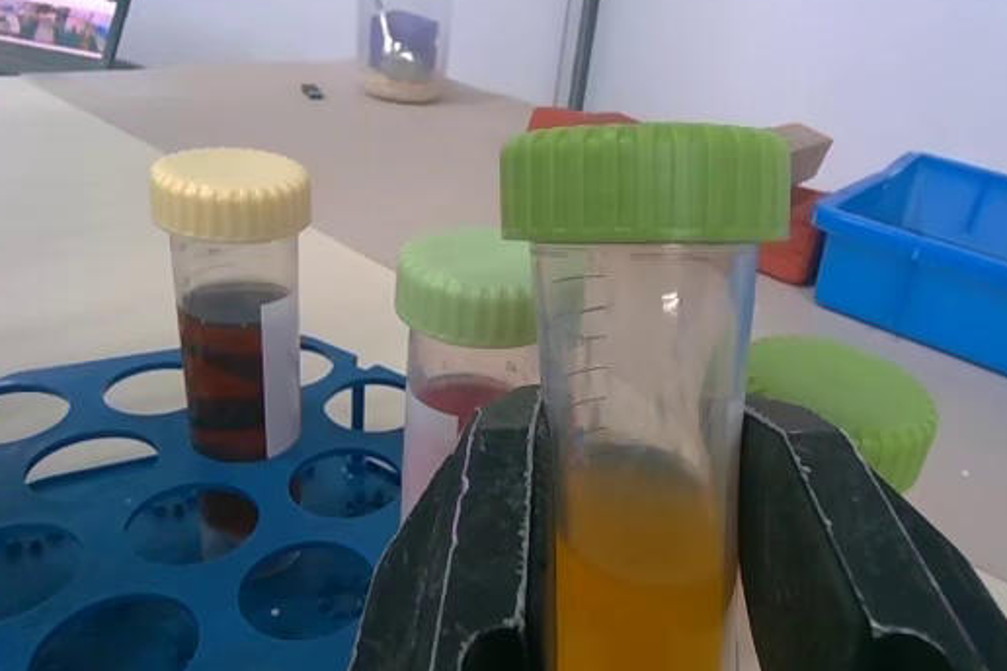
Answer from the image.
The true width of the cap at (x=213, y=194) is 3 centimetres.
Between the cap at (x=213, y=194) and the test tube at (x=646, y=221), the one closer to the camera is the test tube.
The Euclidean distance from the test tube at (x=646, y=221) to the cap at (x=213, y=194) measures 13 centimetres.
